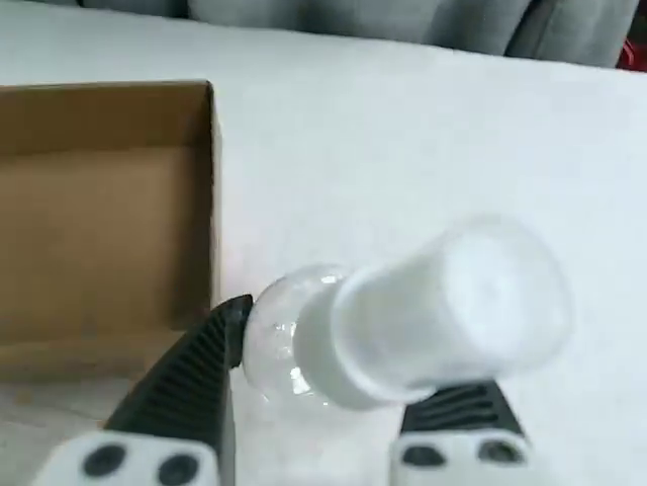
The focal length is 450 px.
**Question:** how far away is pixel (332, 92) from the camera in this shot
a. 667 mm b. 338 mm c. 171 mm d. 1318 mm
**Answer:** b

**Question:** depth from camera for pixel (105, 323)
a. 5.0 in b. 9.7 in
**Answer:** b

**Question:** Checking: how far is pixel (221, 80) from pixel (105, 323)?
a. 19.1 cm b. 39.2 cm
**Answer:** a

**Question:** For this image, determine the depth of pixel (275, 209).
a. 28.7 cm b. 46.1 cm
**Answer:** a

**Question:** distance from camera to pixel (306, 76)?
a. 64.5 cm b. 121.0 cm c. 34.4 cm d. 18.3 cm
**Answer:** c

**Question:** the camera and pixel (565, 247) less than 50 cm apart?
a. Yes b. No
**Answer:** a

